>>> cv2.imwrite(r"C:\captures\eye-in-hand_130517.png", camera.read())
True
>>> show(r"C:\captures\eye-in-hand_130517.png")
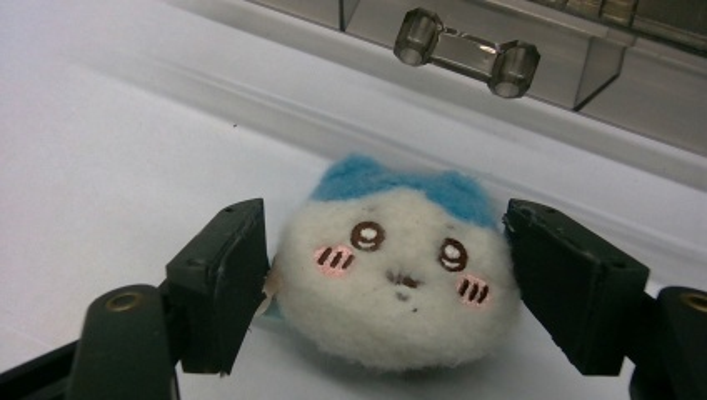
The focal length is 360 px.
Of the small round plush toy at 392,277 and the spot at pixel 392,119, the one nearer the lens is the small round plush toy at 392,277.
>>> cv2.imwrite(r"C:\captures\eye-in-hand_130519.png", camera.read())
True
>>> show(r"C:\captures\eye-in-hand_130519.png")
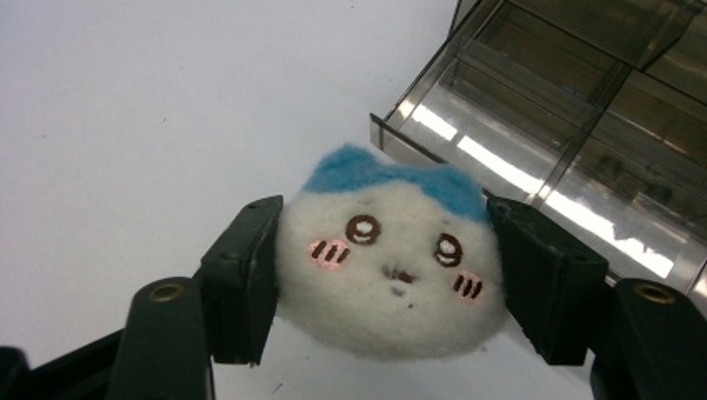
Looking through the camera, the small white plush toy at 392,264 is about 0.08 m away.
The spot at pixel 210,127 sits 0.22 m from the camera.
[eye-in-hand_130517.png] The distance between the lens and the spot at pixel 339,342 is 0.08 m.
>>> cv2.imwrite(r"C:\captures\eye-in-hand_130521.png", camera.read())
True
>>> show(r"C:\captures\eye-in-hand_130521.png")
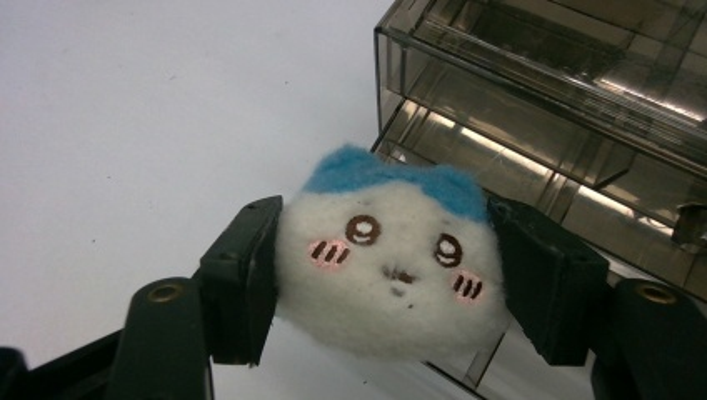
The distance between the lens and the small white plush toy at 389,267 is 0.08 m.
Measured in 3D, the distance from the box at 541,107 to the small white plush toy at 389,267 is 0.06 m.
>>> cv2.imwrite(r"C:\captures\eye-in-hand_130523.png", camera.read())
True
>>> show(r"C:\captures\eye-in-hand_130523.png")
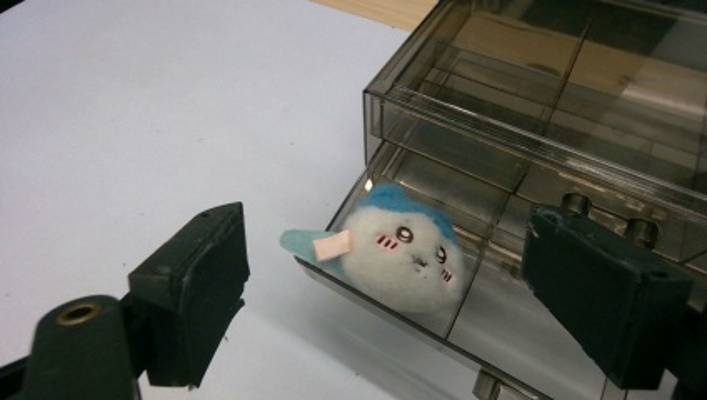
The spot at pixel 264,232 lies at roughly 0.25 m from the camera.
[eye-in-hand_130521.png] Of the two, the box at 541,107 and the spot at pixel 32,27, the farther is the spot at pixel 32,27.
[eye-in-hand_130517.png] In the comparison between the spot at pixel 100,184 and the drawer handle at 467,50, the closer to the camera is the drawer handle at 467,50.
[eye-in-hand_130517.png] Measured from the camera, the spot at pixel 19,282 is 0.11 m away.
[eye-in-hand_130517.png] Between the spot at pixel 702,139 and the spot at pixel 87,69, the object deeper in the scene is the spot at pixel 87,69.
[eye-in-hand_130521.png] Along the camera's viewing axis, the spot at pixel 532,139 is 0.11 m out.
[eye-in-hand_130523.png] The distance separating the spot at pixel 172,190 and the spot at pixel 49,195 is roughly 0.10 m.
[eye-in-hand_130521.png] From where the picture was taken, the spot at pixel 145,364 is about 0.05 m away.
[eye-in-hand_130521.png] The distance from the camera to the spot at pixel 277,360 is 0.18 m.
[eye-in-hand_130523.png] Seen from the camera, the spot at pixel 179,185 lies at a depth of 0.27 m.
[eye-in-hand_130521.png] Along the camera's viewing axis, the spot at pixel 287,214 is 0.09 m out.
